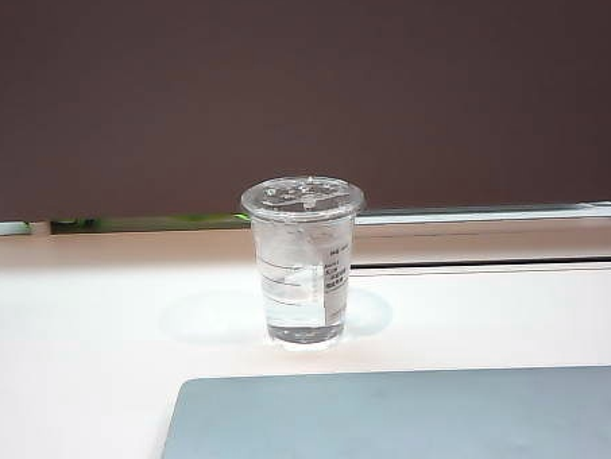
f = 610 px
Query: how much farther is the spot at (248, 123) compared to the spot at (433, 326)
Result: The spot at (248, 123) sits 19.2 cm further back.
Query: Estimate depth: the spot at (292, 446).
Result: It's 35.7 cm away.
Query: How far away does the spot at (596, 313) sit from the point where this was shot?
Result: Around 54.3 cm.
Query: For this image, is the camera closer to the spot at (3, 180) or not, when compared with the spot at (186, 289)? Write 1 for yes and 0 for no.
Result: 0
Query: In this picture, how far from the camera is the spot at (506, 243)?
Result: The camera is 70.2 cm from the spot at (506, 243).
